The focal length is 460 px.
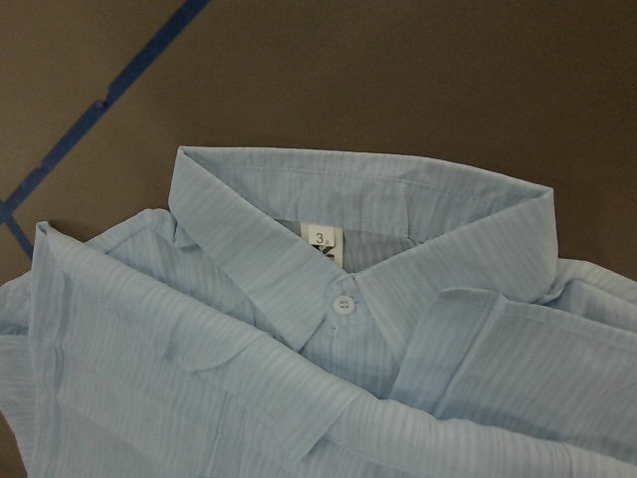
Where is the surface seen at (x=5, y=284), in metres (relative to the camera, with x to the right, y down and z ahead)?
(-0.237, 0.035, 0.346)

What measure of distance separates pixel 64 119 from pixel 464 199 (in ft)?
0.833

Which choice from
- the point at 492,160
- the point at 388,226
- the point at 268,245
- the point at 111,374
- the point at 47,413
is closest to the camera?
the point at 492,160

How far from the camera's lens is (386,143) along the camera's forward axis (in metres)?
0.238

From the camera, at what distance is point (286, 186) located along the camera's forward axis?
259 mm

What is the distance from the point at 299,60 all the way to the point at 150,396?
24.0 centimetres

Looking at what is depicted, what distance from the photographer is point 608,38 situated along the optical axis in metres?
0.198

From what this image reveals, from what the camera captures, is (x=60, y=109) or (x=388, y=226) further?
(x=60, y=109)

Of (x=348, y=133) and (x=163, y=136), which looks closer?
(x=348, y=133)

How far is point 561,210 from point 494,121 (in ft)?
0.174

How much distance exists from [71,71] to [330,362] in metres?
0.242

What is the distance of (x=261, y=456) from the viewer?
0.294 meters

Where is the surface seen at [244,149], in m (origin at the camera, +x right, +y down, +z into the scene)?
(-0.043, -0.050, 0.262)

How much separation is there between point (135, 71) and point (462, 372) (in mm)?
253

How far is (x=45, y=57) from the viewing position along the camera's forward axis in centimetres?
29.2

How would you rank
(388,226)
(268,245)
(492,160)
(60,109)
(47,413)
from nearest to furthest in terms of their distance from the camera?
(492,160) < (388,226) < (268,245) < (60,109) < (47,413)

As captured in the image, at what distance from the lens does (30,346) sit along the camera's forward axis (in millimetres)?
352

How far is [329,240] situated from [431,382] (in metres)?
0.096

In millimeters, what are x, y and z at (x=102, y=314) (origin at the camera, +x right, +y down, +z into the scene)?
(-151, 53, 320)

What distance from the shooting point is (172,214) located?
0.287m

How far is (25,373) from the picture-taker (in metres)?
0.360

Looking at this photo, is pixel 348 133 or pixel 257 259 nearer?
pixel 348 133

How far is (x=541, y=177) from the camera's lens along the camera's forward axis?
21.8cm
